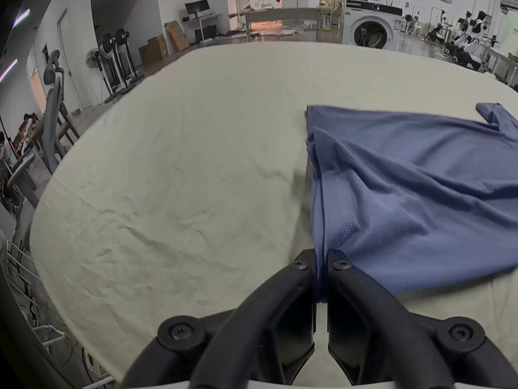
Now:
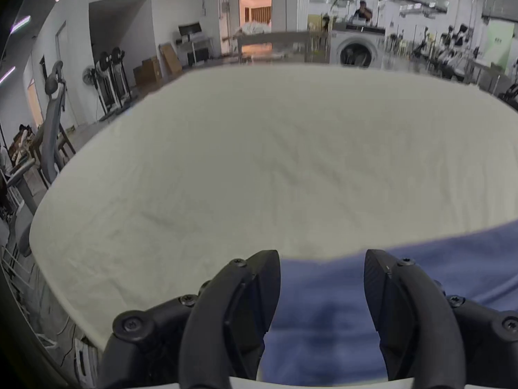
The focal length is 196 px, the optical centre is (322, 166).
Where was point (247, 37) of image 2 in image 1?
[256, 14]
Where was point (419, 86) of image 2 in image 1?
[441, 74]
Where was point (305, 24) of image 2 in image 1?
[317, 1]
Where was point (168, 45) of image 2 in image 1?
[175, 23]
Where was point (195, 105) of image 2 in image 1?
[194, 89]
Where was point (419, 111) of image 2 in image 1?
[444, 104]
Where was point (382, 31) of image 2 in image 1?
[398, 11]
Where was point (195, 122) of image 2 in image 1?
[192, 111]
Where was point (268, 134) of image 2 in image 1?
[273, 128]
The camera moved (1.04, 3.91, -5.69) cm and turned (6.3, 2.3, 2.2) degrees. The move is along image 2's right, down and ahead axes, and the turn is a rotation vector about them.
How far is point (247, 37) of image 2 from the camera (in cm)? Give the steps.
Same point in image 1: (256, 14)
Lens distortion: too large to triangulate
Depth by eye ≈ 167.7 cm
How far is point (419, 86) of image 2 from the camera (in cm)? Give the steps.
Same point in image 1: (441, 74)
Lens distortion: too large to triangulate
Depth by eye ≈ 79.0 cm
